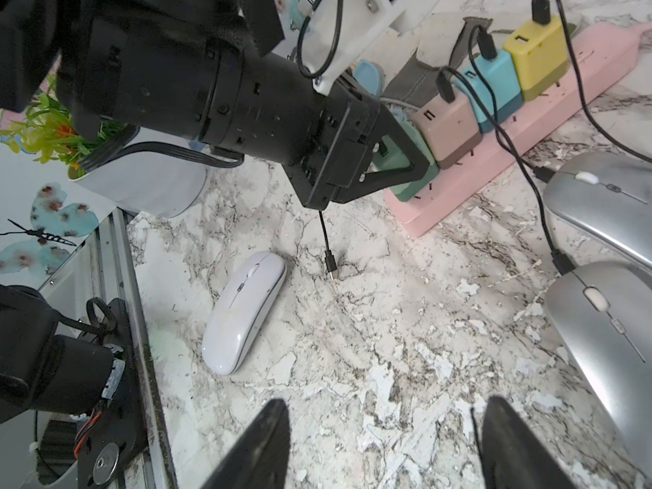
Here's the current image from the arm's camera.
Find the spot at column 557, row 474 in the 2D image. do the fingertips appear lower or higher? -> Higher
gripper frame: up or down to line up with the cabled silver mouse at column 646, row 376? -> Down
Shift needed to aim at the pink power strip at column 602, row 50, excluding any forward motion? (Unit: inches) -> Right: 7.0 inches, up: 2.9 inches
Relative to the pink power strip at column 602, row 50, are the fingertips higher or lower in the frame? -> Lower
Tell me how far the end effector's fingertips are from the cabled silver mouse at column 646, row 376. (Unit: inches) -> 6.5 inches
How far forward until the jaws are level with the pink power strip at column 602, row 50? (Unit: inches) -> 9.7 inches
